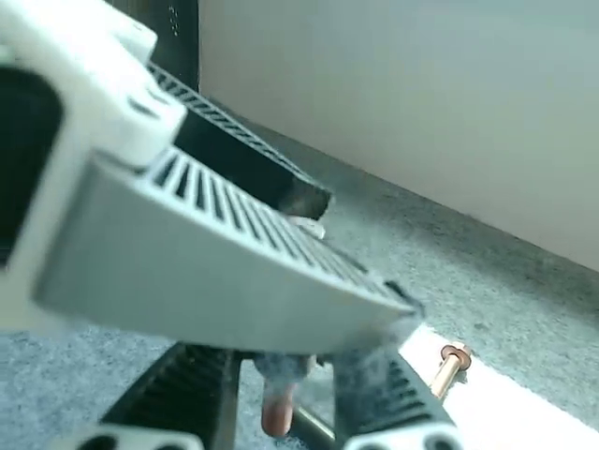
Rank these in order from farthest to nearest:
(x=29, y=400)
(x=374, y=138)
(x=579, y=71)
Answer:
1. (x=374, y=138)
2. (x=579, y=71)
3. (x=29, y=400)

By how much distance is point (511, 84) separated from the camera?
0.42 meters

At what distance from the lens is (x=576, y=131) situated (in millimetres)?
393

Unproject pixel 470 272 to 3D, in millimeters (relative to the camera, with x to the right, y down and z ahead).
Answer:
(146, 43, 387)

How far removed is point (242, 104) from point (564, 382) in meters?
0.57

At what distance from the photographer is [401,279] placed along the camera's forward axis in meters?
0.36

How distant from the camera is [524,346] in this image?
0.31 m

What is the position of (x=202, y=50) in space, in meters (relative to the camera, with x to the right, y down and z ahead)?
(-0.181, -0.294, 0.712)

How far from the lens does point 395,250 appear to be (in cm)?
40.2

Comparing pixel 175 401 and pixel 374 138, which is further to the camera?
pixel 374 138

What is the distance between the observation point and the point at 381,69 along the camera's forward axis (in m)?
0.51

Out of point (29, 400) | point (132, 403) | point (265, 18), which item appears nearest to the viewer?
point (132, 403)

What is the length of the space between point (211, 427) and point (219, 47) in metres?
0.69

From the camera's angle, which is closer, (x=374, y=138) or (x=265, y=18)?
(x=374, y=138)

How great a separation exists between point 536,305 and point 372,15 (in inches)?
14.06

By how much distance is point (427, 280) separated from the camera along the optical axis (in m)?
0.37

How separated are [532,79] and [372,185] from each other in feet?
0.66

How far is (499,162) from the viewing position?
1.471 feet

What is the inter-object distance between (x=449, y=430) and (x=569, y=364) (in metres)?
0.29

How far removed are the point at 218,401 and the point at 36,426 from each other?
189mm

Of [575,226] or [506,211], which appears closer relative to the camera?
[575,226]

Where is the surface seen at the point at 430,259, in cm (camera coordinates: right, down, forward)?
(11.3, 3.2, 39.7)

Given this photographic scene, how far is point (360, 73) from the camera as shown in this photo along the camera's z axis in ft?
1.72
